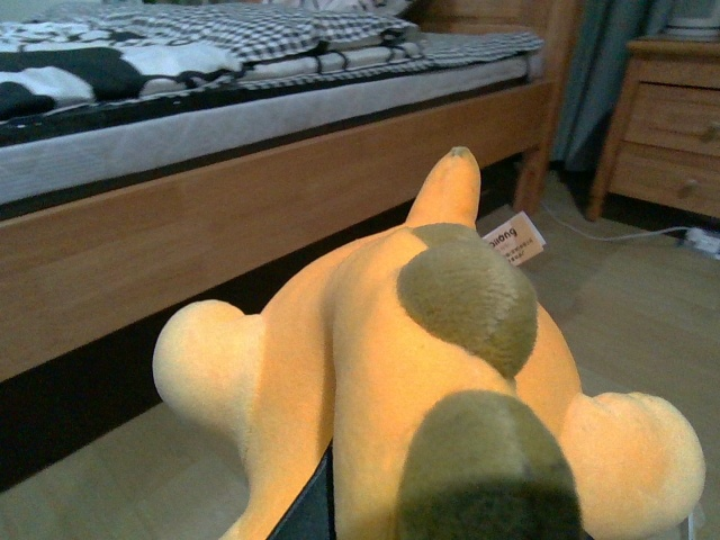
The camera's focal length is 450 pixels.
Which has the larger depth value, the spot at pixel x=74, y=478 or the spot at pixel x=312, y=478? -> the spot at pixel x=74, y=478
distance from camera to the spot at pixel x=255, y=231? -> 25.0 inches
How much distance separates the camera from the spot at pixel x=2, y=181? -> 16.6 inches
